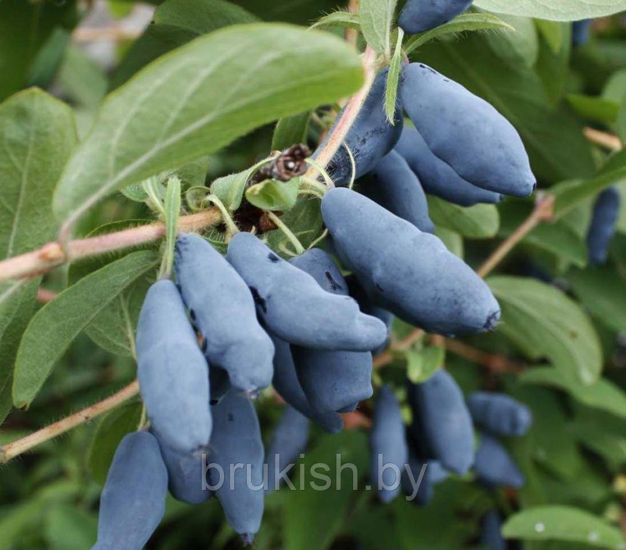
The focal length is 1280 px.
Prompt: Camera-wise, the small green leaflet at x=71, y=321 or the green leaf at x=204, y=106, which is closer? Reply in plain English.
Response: Closer: the green leaf

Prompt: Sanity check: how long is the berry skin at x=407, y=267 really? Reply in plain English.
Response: I'd put the berry skin at x=407, y=267 at 31 mm.

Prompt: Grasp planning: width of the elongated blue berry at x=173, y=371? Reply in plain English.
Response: About 9 mm.

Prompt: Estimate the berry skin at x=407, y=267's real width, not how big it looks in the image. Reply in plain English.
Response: Approximately 13 mm.

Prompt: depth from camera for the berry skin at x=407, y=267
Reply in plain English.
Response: The depth is 185 mm.

